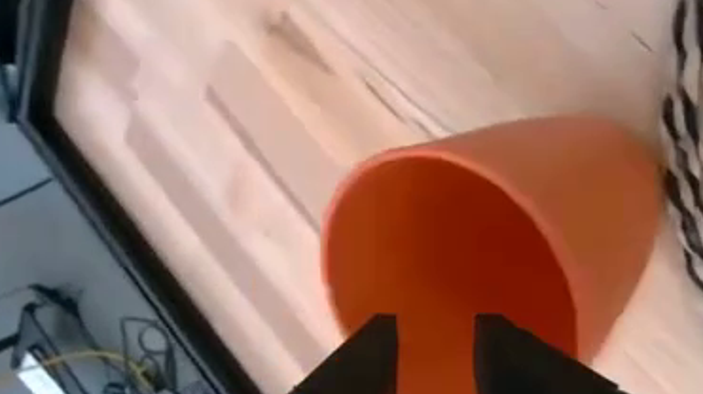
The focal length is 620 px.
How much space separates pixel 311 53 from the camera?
29.3 cm

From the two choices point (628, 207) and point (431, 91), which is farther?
point (431, 91)

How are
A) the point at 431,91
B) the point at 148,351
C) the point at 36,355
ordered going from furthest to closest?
the point at 36,355
the point at 148,351
the point at 431,91

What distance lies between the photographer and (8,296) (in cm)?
311.1

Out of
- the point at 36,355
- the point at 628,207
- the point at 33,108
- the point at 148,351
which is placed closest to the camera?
the point at 628,207

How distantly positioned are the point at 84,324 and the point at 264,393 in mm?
2540

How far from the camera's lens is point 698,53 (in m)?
0.19

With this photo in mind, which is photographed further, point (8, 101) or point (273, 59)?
point (8, 101)

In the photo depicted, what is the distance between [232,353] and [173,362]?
77.97 inches

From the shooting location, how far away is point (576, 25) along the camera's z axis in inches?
8.29

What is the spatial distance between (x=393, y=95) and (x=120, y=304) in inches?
92.25

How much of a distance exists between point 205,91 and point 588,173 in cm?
24.5

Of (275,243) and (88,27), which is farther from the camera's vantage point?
(88,27)

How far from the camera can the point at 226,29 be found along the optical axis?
327 mm

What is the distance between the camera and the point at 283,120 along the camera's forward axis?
12.56 inches

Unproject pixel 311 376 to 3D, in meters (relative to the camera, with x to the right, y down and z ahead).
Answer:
(-0.005, 0.023, 0.077)

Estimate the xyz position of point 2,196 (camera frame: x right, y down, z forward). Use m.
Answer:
(-1.531, 0.000, 2.777)

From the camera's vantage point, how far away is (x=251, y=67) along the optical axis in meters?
0.32

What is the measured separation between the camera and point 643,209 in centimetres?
18.6

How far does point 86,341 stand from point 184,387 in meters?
0.70

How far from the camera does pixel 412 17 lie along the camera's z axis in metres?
0.25

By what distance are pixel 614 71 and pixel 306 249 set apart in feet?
0.61

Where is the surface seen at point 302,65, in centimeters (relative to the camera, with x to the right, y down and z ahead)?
(-2.3, -6.2, 29.9)
